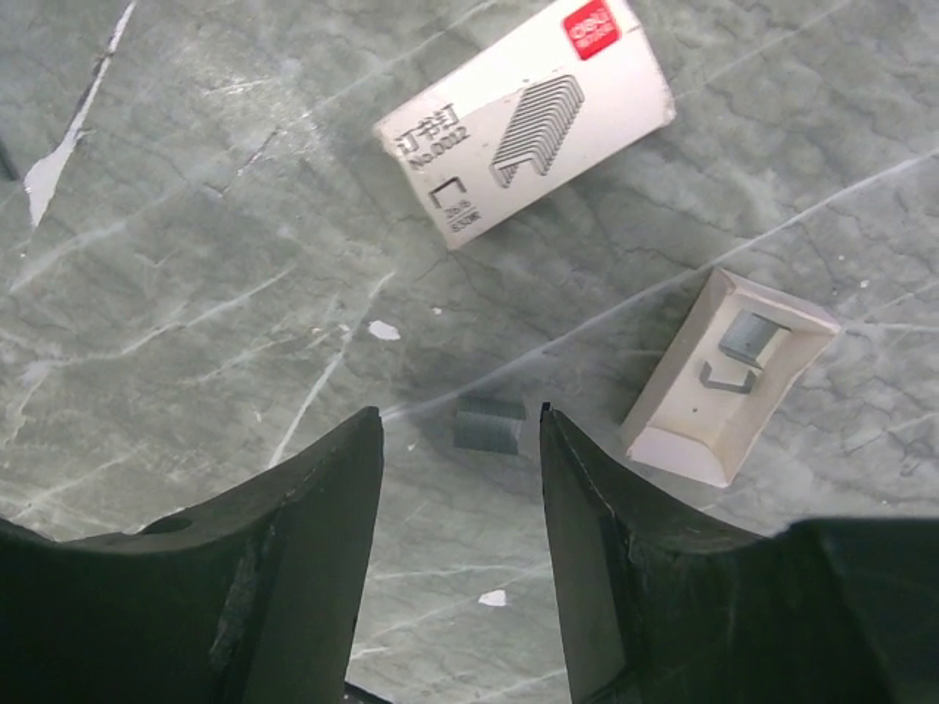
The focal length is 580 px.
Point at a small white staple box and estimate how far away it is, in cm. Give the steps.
Position in the image: (568, 88)
Edge pixels: (411, 181), (646, 42)
Span in the image = sqrt((646 - 411)**2 + (181 - 42)**2) = 273 px
Real span ~ 5.2 cm
Depth = focal length * real span / span in the image = 580 * 5.2 / 273 = 11.0 cm
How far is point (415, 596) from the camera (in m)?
0.199
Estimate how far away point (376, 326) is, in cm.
15.2
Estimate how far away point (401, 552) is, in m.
0.190
